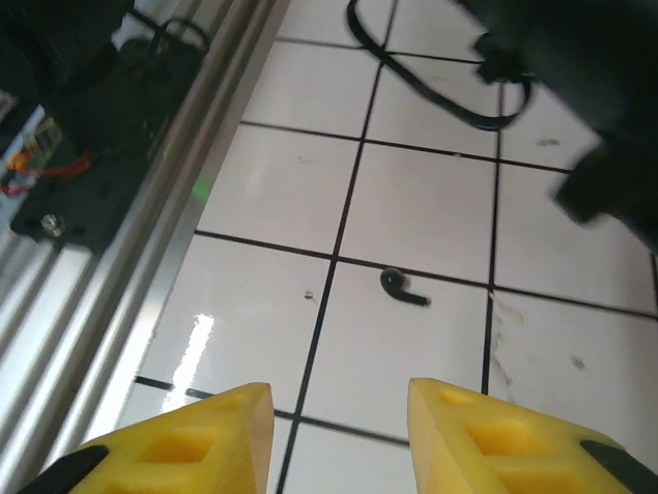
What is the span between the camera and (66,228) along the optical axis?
274 millimetres

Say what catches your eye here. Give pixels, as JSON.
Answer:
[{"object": "black cable", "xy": [438, 98]}]

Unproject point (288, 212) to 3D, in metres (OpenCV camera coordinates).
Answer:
(-0.028, -0.024, 0.284)

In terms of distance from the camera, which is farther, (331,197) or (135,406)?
(331,197)

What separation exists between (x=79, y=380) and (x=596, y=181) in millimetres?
276

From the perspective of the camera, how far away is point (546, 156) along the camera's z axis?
0.297m

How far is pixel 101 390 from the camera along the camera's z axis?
23.9 cm

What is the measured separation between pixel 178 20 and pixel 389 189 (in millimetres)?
252

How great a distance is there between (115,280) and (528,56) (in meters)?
0.262

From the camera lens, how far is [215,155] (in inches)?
12.15

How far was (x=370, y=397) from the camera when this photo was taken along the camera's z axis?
0.750 ft

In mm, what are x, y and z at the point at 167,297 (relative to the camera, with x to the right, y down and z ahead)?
(-103, 32, 260)

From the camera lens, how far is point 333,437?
0.220 m

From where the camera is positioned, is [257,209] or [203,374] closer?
[203,374]

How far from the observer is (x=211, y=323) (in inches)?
9.87

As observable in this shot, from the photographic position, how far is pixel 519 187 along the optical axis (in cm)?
28.6

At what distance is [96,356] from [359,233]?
7.12 inches

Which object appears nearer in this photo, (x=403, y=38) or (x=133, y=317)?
(x=133, y=317)
